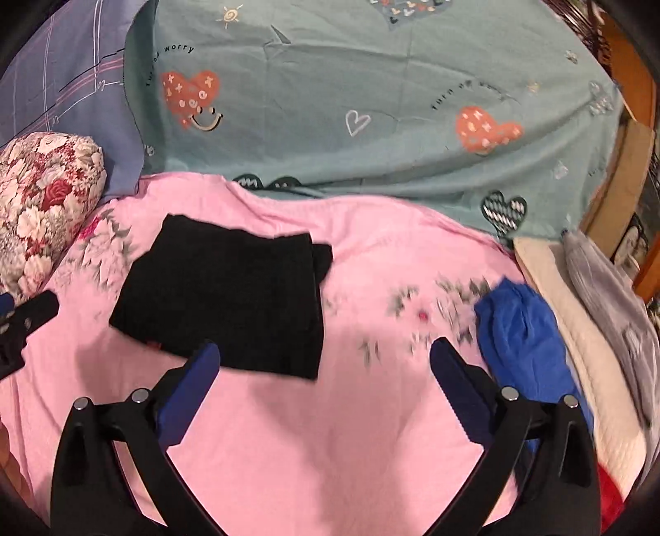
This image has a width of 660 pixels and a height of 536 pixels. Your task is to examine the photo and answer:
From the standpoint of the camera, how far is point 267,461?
0.191 metres

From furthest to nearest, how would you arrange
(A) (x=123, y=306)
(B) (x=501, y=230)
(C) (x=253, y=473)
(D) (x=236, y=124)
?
(B) (x=501, y=230)
(D) (x=236, y=124)
(A) (x=123, y=306)
(C) (x=253, y=473)

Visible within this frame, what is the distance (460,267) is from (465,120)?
285mm

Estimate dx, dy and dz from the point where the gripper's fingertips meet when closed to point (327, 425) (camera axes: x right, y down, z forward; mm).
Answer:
(0, 122, 99)

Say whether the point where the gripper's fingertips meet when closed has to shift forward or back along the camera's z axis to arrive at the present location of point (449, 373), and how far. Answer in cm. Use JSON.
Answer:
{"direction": "back", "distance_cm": 3.7}

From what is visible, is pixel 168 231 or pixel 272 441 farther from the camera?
pixel 168 231

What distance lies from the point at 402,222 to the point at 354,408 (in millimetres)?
337

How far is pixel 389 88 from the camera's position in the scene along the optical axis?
1.155ft

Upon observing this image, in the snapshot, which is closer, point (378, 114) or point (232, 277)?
point (232, 277)

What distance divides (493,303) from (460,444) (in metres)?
0.218

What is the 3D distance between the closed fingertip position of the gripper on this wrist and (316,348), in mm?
154

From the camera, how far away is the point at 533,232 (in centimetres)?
51.5

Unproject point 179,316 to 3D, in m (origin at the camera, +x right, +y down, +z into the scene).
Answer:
(-0.172, 0.053, 0.260)

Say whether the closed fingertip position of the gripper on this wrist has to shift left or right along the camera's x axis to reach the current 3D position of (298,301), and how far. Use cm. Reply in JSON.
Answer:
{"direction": "left", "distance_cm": 3.4}

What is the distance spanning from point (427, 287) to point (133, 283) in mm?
436

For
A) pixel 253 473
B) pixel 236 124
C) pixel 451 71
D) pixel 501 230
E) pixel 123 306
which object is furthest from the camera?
pixel 501 230

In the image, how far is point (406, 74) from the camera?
0.329m

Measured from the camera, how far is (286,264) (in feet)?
1.037

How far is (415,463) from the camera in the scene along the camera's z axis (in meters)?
0.202

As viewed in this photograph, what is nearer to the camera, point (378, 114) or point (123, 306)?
point (123, 306)

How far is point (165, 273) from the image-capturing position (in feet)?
0.940

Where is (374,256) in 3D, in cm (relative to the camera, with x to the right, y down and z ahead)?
(7.7, -2.4, 40.5)

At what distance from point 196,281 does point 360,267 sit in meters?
0.235

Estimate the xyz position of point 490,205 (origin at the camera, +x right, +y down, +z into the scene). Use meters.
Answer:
(0.395, -0.158, 0.508)

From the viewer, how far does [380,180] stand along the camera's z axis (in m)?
0.466

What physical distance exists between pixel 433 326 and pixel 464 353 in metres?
0.063

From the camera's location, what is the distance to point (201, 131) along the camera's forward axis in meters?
0.432
